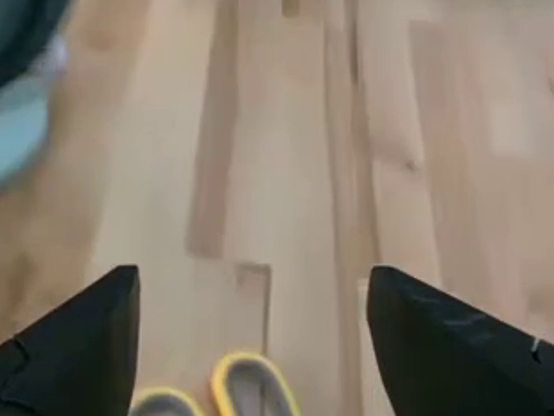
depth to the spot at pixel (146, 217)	28 cm
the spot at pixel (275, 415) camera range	25 cm
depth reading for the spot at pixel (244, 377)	25 cm
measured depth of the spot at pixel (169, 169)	29 cm
